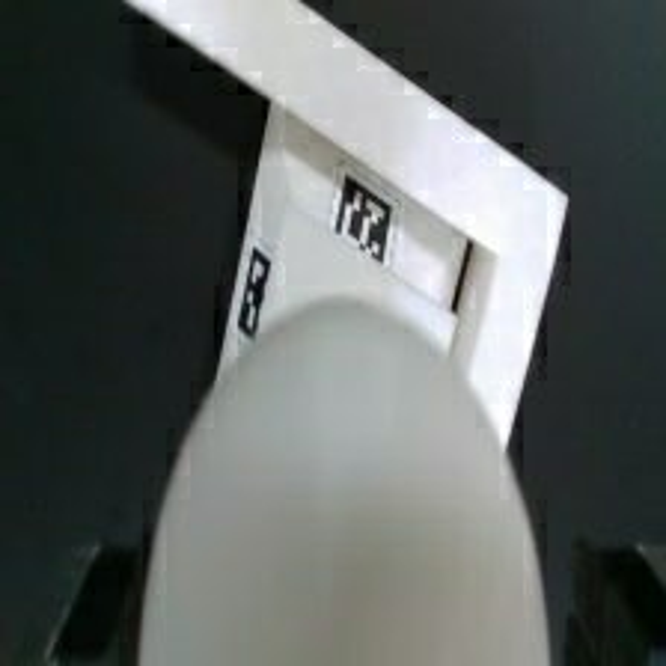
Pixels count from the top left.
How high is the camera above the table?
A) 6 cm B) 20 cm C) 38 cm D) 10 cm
B
